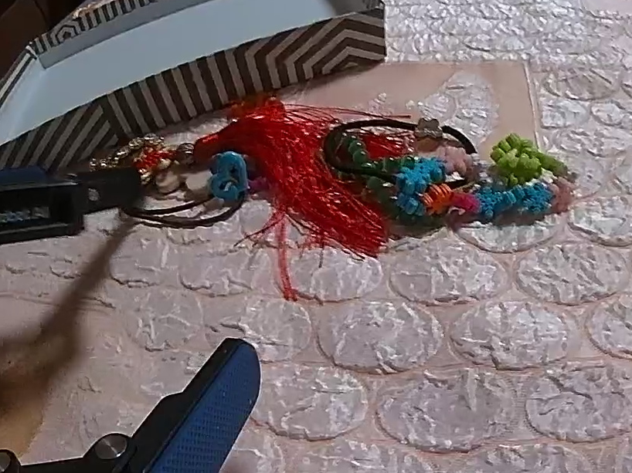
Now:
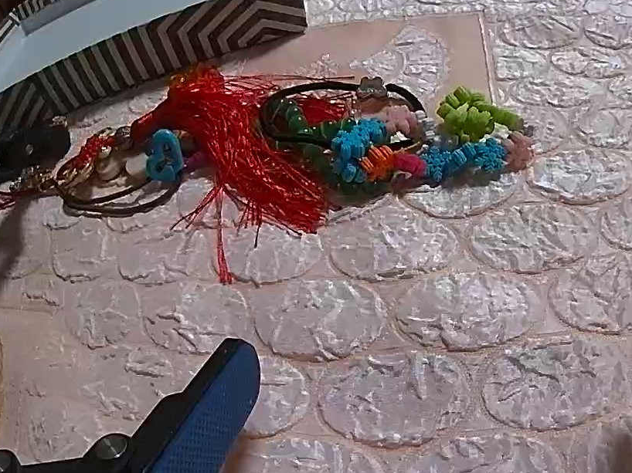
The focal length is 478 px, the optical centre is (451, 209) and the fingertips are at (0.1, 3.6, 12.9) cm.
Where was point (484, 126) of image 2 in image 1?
[533, 171]
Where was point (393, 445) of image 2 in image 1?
[444, 451]
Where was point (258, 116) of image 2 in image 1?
[321, 147]
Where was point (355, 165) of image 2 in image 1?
[417, 200]
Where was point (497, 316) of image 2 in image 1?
[540, 341]
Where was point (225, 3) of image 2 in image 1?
[315, 31]
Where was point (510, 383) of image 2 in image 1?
[549, 400]
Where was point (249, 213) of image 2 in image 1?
[312, 236]
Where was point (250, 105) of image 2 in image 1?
[313, 135]
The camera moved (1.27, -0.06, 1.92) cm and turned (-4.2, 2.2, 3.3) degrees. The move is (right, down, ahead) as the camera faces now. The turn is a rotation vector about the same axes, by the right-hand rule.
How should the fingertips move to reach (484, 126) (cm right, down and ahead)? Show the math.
Match in image 1: (533, 171)
Lens distortion: small
Without the rotation = (533, 171) rotated by (4.2, -2.2, -3.3) degrees = (512, 132)
Parallax in x = 512 - 484 = 28 px
Pixels from centre = 512 - 451 = 61 px
Depth = (focal length × move right - pixels from centre × move ahead) / parallax = (478 × 1.27 - 61 × 1.92) / 28 = (607.06 - 117.12) / 28 = 489.94 / 28 = 17.5 cm
Right of the camera = (x - centre x) × depth / focal length = (484 - 451) × 17.5 / 478 = 1.2 cm
Down from the camera = (y - centre y) × depth / focal length = (126 - 209) × 17.5 / 478 = -3.0 cm
Offset = (right, down, depth) - fingertips = (1.2, -3.0, 17.5) - (0.1, 3.6, 12.9) = (1.1, -6.6, 4.6) cm
Between the fingers? no
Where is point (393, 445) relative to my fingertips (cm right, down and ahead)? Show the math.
Match in image 1: (444, 451)
Lens distortion: too large to triangulate
Depth by eye ≈ 12.0 cm
Right of the camera ≈ -1.6 cm
Down from the camera ≈ 6.5 cm
Offset = (right, down, depth) - fingertips = (-1.6, 6.5, 12.0) - (0.1, 3.6, 12.9) = (-1.7, 2.9, -0.9) cm
Between the fingers? no
